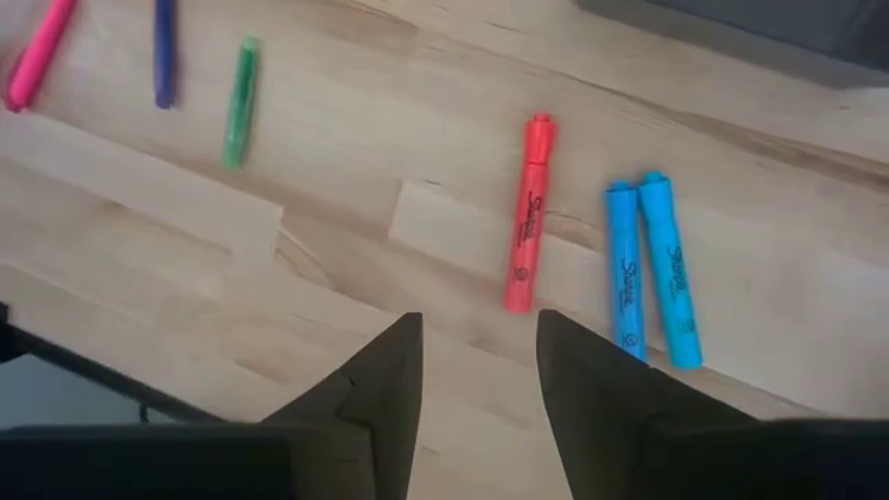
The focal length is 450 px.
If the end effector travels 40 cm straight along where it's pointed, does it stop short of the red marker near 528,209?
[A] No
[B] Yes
A

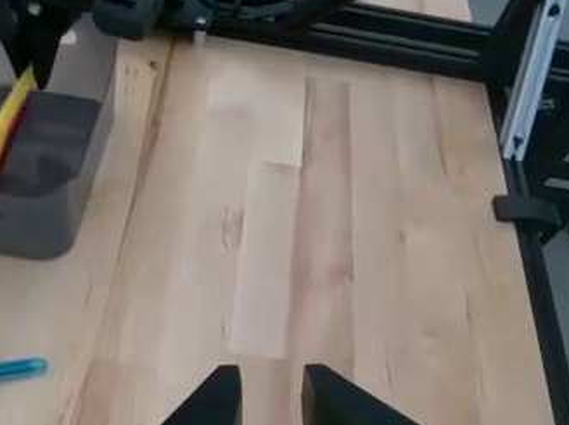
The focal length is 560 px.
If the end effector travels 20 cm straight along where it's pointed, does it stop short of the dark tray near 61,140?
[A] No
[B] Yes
B

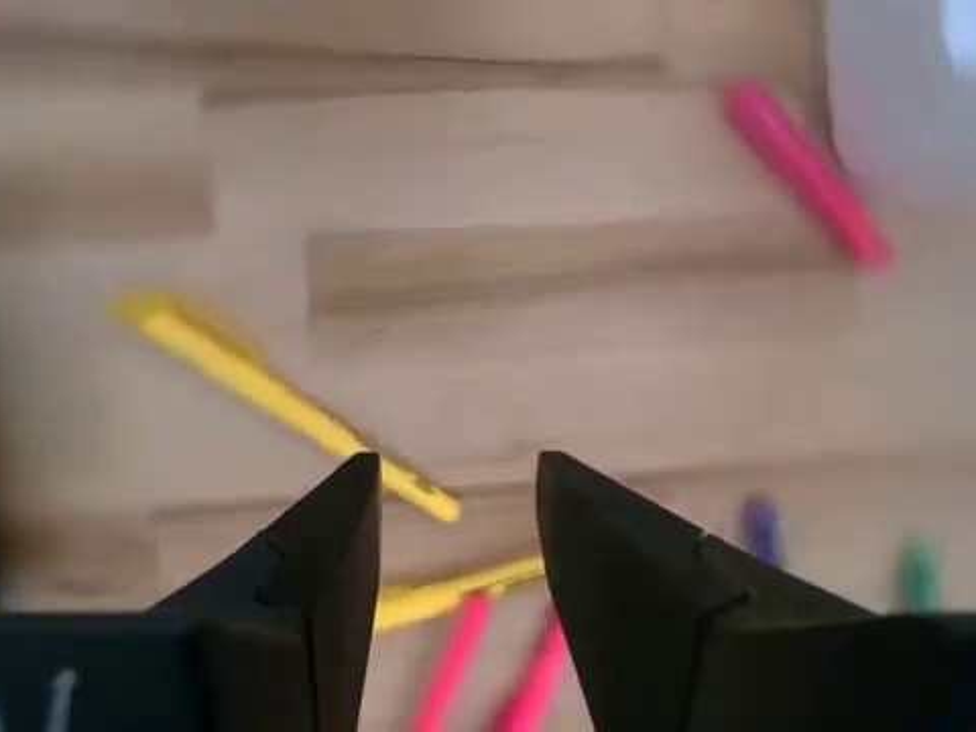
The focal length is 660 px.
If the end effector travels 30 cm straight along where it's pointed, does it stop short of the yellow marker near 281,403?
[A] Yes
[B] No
B

